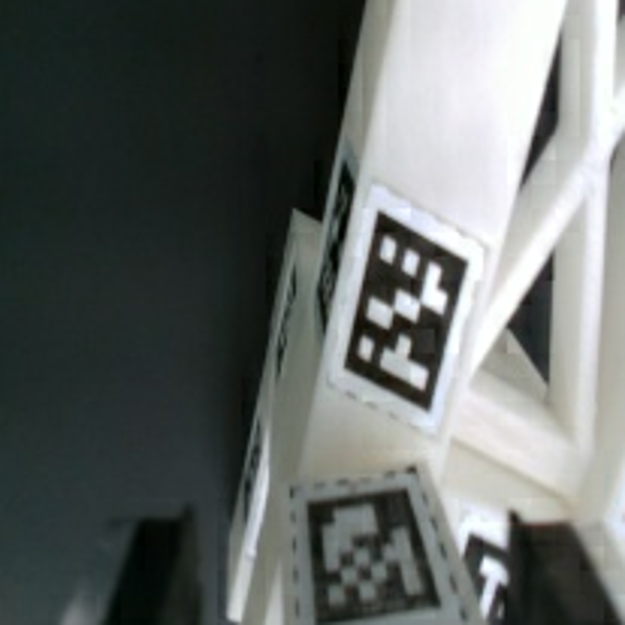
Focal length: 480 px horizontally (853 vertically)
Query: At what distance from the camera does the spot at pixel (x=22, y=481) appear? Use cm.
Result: Close to 20.6 cm.
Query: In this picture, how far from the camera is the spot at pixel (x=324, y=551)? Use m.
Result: It's 0.086 m away.
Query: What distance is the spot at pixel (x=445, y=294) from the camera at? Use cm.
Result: Its depth is about 9.9 cm.
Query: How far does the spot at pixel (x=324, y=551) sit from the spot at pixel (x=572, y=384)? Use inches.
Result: 2.9 in or so.
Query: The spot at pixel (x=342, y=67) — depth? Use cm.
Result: Somewhere near 18.3 cm.
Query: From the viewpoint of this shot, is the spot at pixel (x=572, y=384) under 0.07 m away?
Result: No.
